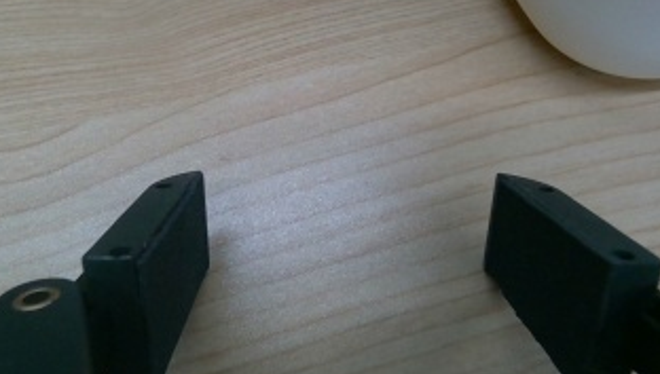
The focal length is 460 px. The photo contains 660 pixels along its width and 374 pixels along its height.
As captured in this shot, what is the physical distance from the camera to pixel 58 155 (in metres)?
0.114

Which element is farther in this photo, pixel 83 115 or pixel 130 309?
pixel 83 115

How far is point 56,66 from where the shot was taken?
127 mm

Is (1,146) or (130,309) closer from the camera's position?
(130,309)

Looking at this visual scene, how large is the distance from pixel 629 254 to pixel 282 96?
8.9cm

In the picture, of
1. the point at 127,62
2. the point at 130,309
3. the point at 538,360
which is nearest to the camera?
the point at 130,309

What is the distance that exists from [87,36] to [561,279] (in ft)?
0.449

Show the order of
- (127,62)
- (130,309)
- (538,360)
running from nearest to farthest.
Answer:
(130,309) < (538,360) < (127,62)

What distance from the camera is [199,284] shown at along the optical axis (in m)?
0.092

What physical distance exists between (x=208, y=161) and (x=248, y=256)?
0.091 feet

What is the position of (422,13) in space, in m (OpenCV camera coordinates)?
(0.028, -0.054, 0.144)

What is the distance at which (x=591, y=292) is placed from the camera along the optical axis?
6.8cm

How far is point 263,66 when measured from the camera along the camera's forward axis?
0.429ft

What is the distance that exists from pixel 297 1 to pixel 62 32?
72 millimetres

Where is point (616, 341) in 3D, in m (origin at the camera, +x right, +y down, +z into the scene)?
(0.041, 0.022, 0.068)

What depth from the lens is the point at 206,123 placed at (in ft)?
0.398

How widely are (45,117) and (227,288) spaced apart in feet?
0.230

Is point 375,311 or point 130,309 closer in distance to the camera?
point 130,309

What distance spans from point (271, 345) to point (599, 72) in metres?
0.120

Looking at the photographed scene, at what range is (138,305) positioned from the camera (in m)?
0.062

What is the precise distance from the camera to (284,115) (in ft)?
0.407

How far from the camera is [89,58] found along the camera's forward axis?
5.07 inches

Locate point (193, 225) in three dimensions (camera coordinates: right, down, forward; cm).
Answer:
(-2.5, 0.7, 8.1)
